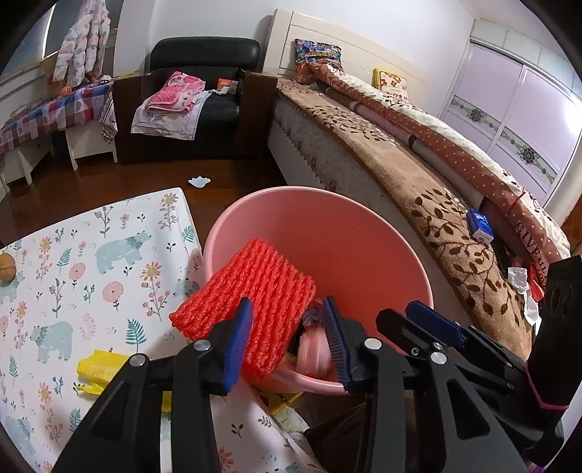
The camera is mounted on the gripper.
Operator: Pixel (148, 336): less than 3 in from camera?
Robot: no
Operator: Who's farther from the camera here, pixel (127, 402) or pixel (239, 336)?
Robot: pixel (239, 336)
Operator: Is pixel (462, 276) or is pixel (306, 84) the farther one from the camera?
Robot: pixel (306, 84)
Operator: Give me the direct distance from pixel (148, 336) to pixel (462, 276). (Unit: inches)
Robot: 17.5 in
